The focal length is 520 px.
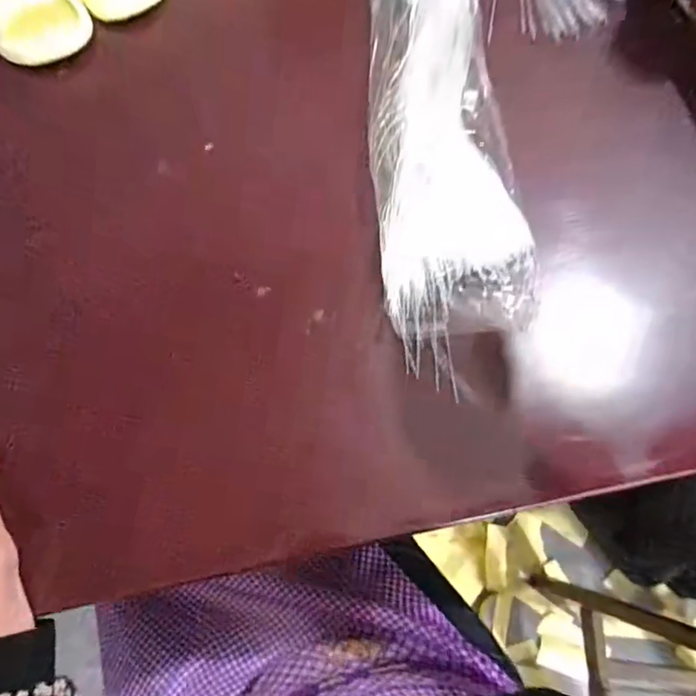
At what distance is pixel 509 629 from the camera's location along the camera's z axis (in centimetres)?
110.3

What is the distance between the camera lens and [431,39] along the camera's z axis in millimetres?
585

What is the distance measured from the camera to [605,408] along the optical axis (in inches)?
27.22

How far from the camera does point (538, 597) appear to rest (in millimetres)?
1120

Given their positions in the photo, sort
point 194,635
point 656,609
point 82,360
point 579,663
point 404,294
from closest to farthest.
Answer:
point 404,294
point 194,635
point 82,360
point 579,663
point 656,609

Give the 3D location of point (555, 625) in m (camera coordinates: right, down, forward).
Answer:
(0.417, 0.579, 1.074)

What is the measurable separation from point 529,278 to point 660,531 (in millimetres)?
869

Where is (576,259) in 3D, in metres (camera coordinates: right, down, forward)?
(0.281, -0.105, 0.708)

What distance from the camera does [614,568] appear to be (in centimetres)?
114.2

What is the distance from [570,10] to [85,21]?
1.746 ft

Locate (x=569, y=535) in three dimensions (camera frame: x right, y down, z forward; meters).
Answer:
(0.470, 0.418, 1.157)

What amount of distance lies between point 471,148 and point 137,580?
674 millimetres

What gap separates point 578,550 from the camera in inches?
45.80

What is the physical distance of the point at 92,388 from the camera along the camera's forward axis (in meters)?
0.68

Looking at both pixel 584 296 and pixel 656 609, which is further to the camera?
pixel 656 609

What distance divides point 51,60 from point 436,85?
418 millimetres

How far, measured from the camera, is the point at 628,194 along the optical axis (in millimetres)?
652

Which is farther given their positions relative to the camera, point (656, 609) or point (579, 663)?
point (656, 609)

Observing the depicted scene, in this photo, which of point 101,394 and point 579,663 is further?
point 579,663

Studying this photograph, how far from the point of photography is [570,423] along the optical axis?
0.73m

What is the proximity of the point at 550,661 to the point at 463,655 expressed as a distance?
729 millimetres

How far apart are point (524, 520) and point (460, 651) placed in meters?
0.76

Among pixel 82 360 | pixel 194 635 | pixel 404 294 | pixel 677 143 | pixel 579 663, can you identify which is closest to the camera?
pixel 404 294
